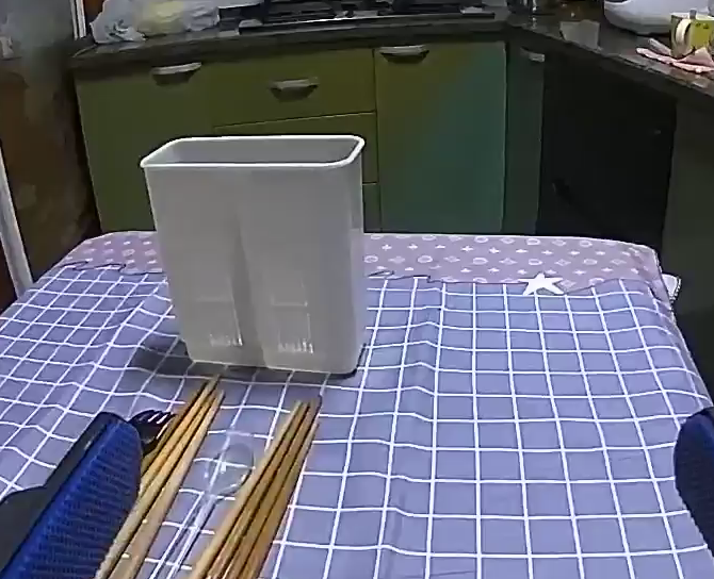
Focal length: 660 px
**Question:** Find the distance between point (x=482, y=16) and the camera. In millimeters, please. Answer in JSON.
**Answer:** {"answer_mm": 1798}

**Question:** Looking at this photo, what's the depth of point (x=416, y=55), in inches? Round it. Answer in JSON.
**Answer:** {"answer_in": 70}

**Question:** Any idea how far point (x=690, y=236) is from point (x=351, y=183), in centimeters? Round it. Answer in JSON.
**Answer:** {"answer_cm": 86}

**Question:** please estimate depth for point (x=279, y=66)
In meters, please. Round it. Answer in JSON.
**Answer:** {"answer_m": 1.75}

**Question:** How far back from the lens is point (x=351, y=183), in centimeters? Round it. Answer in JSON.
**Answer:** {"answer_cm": 40}

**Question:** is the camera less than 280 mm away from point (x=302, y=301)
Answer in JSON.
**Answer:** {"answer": false}

